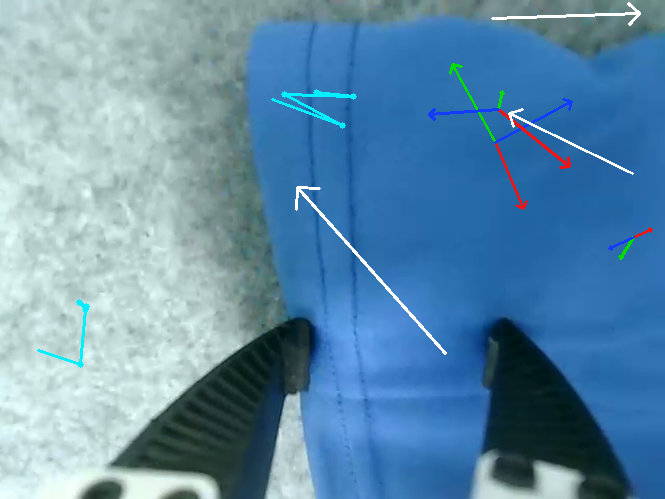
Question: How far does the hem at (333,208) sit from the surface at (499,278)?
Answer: 4 cm.

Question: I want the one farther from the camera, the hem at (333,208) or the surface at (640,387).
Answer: The surface at (640,387).

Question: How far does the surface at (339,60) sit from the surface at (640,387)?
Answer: 11 cm.

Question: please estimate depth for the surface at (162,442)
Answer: 9 cm.

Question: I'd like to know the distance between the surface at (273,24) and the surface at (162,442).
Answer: 8 cm.

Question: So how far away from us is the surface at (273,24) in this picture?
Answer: 8 cm.

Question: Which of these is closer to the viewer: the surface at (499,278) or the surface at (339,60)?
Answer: The surface at (339,60).

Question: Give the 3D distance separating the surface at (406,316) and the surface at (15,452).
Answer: 12 cm.

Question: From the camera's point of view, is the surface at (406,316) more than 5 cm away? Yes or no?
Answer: Yes.

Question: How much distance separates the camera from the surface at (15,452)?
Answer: 13 cm.

